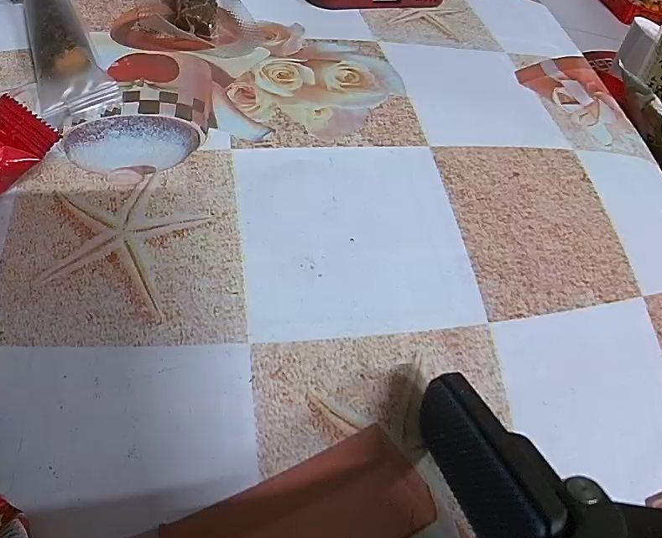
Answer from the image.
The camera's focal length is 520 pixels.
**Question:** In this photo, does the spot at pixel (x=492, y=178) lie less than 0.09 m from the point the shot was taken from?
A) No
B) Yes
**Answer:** A)

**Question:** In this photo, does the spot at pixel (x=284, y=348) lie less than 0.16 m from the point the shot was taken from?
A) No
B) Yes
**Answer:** B)

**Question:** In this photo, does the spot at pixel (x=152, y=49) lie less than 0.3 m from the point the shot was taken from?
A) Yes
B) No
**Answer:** A)

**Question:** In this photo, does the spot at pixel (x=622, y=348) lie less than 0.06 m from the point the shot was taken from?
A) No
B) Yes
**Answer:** A)

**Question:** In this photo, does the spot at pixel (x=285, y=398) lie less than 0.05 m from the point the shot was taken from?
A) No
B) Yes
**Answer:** A)

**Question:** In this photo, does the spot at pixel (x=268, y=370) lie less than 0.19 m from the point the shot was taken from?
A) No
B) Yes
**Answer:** B)

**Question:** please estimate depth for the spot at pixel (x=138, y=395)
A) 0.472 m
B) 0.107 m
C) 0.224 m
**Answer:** B)

